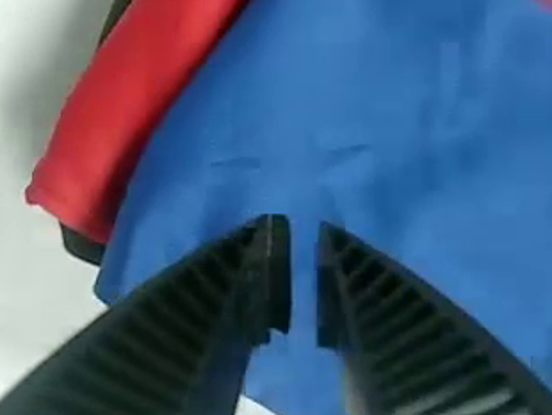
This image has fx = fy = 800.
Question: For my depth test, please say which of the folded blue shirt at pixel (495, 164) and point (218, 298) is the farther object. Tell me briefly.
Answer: The folded blue shirt at pixel (495, 164) is further away.

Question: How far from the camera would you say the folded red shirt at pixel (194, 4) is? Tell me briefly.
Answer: Estimated at 21.2 cm.

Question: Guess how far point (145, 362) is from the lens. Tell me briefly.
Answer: I'd say 10.1 cm.

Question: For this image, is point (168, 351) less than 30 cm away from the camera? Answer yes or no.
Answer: yes

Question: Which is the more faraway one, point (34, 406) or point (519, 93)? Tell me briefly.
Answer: Farther: point (519, 93)

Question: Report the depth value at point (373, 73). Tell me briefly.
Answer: Looks like 21.3 cm.

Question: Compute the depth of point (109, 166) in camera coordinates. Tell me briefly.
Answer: It's 21.0 cm away.

